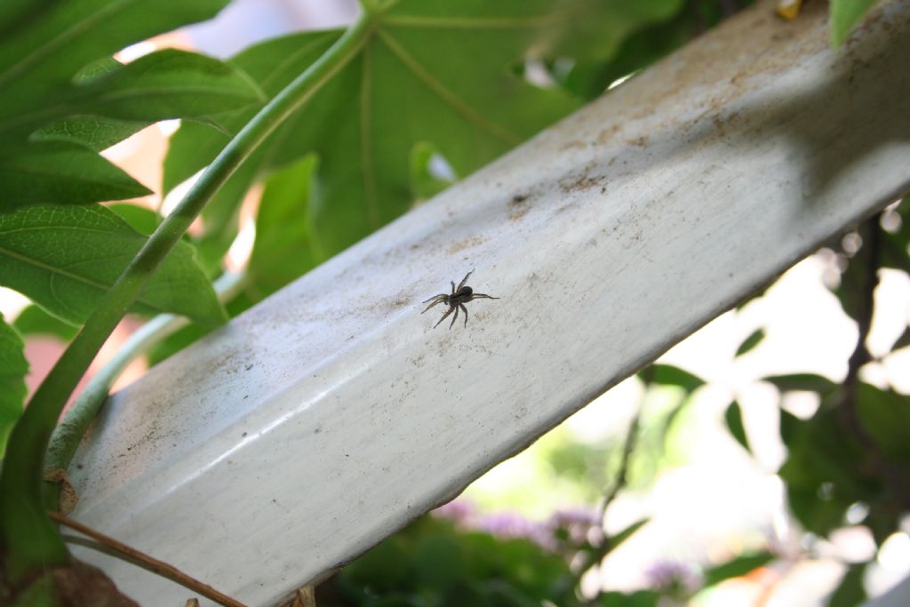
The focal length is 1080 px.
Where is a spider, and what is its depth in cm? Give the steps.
Location: (456, 300)
Edges: (420, 313), (498, 298)
Size in pixels = sqrt((498 - 420)**2 + (313 - 298)**2) = 79 px
Physical size ~ 1.4 cm
Depth = focal length * physical size / size in pixels = 1080 * 1.4 / 79 = 19.1 cm
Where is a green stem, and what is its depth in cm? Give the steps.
Location: (110, 375)
Edges: (44, 469), (228, 273)
Size in pixels = sqrt((228 - 44)**2 + (469 - 273)**2) = 269 px
Physical size ~ 5.5 cm
Depth = focal length * physical size / size in pixels = 1080 * 5.5 / 269 = 22.1 cm
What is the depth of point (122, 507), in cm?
17.7
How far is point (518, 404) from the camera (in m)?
0.187
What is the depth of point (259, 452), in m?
0.179
